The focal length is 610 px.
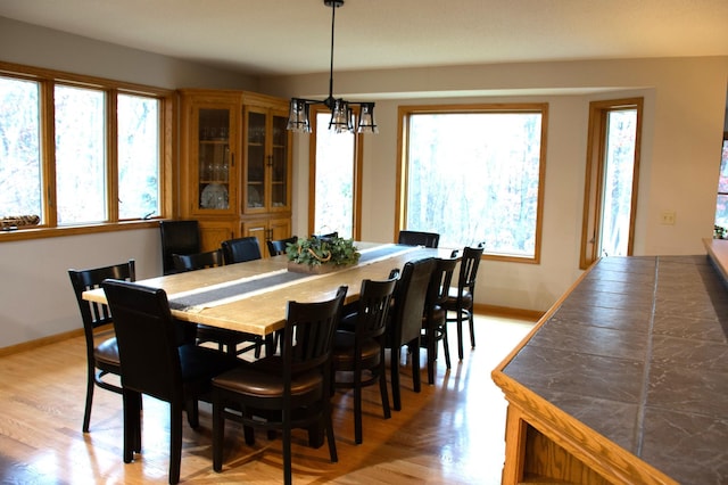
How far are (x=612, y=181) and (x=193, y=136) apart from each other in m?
3.96

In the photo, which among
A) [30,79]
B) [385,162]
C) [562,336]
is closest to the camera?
[562,336]

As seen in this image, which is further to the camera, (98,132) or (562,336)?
(98,132)

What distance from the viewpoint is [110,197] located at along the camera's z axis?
529 centimetres

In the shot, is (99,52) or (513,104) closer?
(99,52)

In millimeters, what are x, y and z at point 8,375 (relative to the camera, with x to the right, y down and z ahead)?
(-2355, 878, 4039)

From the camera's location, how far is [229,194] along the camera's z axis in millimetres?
5941

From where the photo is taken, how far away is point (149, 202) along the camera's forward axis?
574 centimetres

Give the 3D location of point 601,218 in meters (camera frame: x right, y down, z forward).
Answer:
(2.24, -0.23, 5.77)

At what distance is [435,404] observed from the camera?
3.71 metres

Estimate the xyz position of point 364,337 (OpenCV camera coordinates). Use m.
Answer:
(0.00, 0.49, 3.12)

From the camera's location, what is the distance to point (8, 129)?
452 cm

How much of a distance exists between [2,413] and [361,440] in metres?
2.02

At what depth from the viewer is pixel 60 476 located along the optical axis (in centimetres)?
275

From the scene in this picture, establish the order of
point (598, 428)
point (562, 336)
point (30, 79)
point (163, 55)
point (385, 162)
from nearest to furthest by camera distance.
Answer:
1. point (598, 428)
2. point (562, 336)
3. point (30, 79)
4. point (163, 55)
5. point (385, 162)

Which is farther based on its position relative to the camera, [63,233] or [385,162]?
[385,162]

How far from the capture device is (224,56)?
5660 mm

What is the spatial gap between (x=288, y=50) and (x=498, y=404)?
3415 millimetres

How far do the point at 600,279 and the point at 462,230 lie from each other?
397cm

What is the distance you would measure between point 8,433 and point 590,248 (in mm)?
4883

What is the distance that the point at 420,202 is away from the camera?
6664 millimetres

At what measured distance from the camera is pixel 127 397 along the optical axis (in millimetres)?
2879

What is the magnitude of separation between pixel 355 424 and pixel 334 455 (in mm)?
252
